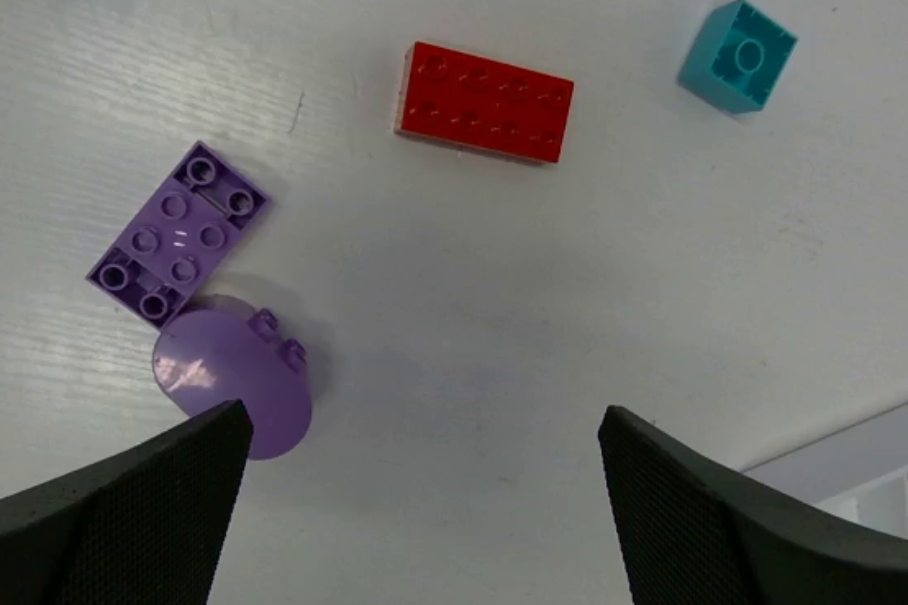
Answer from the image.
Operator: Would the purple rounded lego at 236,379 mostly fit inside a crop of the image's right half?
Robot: no
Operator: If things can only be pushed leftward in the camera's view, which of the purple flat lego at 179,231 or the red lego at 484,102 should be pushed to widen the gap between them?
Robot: the purple flat lego
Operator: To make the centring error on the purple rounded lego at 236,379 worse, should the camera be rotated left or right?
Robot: right
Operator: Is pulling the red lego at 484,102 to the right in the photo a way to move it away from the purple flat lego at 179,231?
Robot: yes
